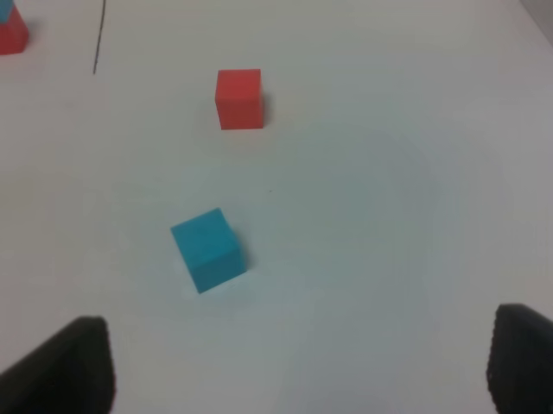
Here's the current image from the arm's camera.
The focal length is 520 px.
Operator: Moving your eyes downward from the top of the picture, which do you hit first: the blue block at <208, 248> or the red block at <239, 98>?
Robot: The red block
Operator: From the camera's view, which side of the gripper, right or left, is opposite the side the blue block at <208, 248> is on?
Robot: Right
